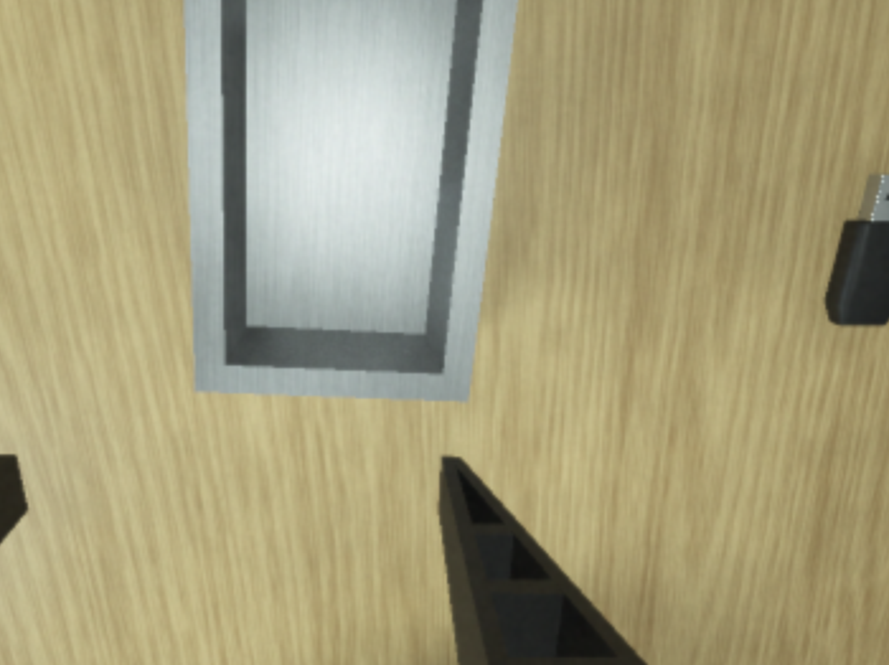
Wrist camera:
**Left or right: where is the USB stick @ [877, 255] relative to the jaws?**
right

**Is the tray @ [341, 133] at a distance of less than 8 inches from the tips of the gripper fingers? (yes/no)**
yes

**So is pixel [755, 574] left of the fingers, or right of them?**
right

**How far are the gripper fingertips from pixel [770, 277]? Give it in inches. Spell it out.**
six inches

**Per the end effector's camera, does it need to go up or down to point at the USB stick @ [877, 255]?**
up

